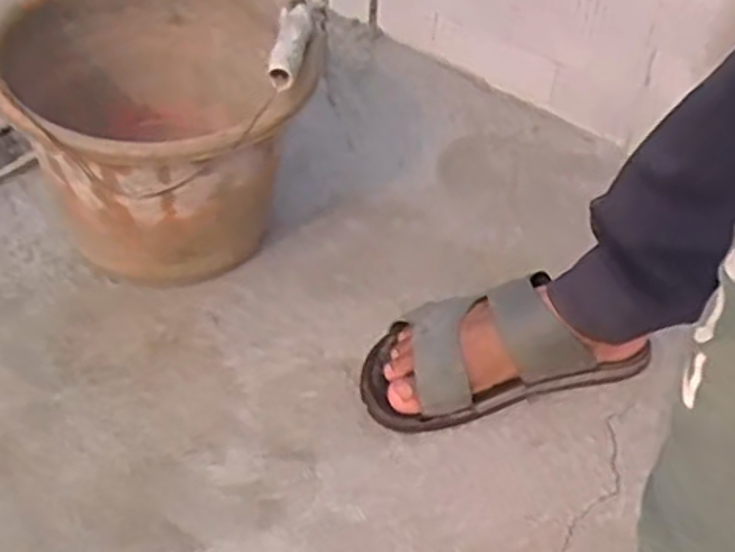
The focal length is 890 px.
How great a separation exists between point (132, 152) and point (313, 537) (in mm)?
304

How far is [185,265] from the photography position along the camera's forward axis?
0.778 metres

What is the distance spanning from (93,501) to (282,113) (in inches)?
12.41

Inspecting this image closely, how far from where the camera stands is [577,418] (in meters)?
0.736

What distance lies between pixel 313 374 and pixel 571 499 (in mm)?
226

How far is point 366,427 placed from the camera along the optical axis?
706mm

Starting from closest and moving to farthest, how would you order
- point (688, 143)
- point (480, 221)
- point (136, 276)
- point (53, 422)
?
point (688, 143)
point (53, 422)
point (136, 276)
point (480, 221)

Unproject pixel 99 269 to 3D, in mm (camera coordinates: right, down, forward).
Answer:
(-243, -6, 801)

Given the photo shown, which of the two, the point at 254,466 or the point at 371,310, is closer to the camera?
the point at 254,466

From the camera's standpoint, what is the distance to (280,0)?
0.846 metres

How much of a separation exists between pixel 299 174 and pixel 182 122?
0.128 metres

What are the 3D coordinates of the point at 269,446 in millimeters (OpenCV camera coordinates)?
(-76, 132, 687)

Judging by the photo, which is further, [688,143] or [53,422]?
[53,422]

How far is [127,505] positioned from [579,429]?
1.178 ft

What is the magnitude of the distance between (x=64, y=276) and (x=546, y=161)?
1.691 ft

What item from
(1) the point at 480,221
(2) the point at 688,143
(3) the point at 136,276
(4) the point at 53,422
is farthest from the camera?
(1) the point at 480,221

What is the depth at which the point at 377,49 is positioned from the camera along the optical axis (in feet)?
3.601

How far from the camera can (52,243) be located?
32.70 inches

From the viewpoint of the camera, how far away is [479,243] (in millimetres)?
869

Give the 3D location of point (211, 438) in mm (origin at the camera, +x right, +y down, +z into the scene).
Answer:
(-121, 126, 687)

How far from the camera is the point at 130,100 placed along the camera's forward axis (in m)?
0.862

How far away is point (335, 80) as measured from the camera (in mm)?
1010

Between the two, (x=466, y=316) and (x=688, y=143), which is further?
(x=466, y=316)
